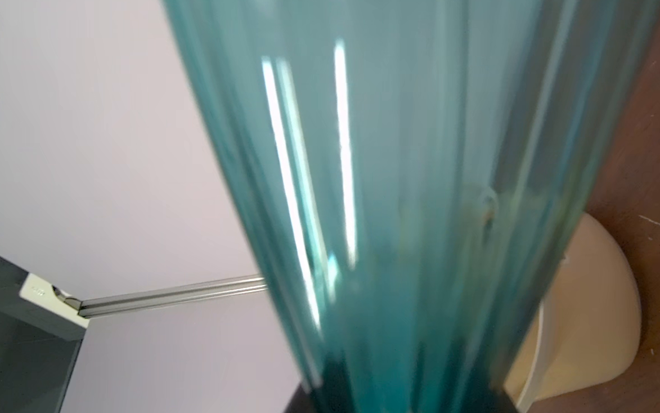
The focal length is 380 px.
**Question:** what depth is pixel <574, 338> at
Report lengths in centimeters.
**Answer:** 31.4

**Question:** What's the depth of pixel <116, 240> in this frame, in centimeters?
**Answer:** 83.8

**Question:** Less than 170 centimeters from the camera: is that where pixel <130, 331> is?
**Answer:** yes

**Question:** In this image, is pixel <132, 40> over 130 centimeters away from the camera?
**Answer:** no

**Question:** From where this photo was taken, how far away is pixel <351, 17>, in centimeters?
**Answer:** 6.2

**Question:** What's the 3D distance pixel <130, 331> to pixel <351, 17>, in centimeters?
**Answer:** 101.0

